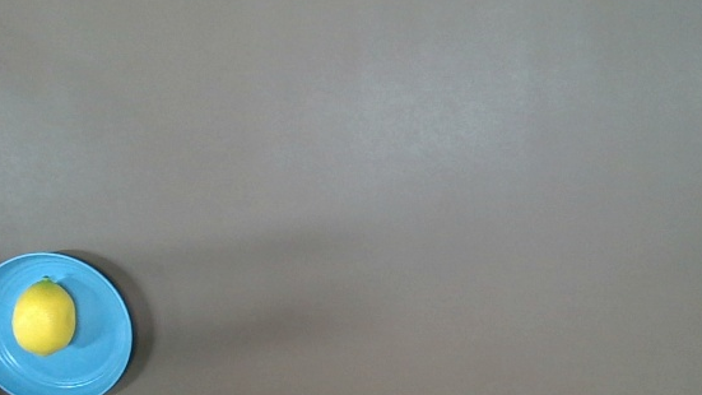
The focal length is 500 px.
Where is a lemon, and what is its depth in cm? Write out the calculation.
Pixel: (43, 317)
Endpoints: (20, 295), (68, 343)
Span in the image = √((68 − 20)² + (343 − 295)²) = 68 px
Actual span ≈ 7.5 cm
Distance from the camera = focal length × actual span / span in the image = 500 × 7.5 / 68 = 55.1 cm
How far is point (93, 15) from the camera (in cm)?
56.1
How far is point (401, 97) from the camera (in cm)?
57.8
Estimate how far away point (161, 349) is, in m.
0.625
